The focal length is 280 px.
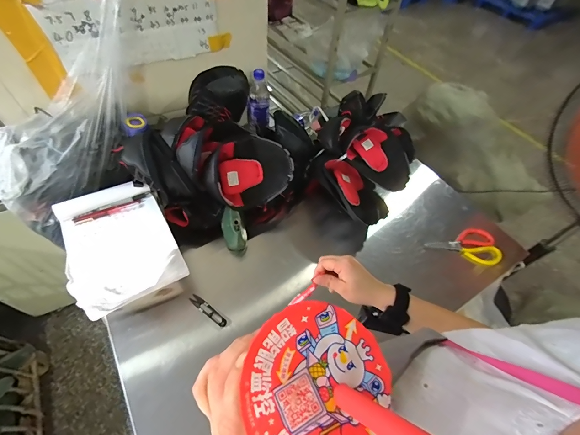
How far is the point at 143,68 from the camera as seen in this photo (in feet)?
2.21

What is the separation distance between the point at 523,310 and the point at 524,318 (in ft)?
0.13

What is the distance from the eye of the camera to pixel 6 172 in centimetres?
56.6

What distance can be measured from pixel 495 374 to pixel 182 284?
2.092 feet

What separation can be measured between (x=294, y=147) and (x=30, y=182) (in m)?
0.61

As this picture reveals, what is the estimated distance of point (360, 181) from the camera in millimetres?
832

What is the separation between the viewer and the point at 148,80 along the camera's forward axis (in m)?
0.70

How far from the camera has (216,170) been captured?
640mm

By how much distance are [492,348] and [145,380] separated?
1.899 feet

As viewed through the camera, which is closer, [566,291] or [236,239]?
[236,239]

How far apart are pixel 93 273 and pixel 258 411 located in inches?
21.78

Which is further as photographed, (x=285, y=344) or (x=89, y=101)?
(x=89, y=101)

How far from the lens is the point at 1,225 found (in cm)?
87.7

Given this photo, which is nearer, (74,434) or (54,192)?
(54,192)

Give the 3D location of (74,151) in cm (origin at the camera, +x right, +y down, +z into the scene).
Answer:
(-45.1, -13.8, 59.5)

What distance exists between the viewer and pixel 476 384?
22.5cm

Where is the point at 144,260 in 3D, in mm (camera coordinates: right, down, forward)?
(-299, 89, 584)

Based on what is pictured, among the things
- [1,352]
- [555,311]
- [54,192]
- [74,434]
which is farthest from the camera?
[555,311]

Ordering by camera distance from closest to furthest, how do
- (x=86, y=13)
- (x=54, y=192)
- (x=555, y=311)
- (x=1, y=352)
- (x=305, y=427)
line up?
1. (x=305, y=427)
2. (x=86, y=13)
3. (x=54, y=192)
4. (x=1, y=352)
5. (x=555, y=311)

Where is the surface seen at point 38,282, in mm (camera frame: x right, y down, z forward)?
(-989, 254, 1119)

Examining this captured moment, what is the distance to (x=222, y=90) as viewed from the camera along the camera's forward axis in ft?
2.39

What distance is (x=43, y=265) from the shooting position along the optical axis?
107.9cm

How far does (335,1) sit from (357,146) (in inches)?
20.62
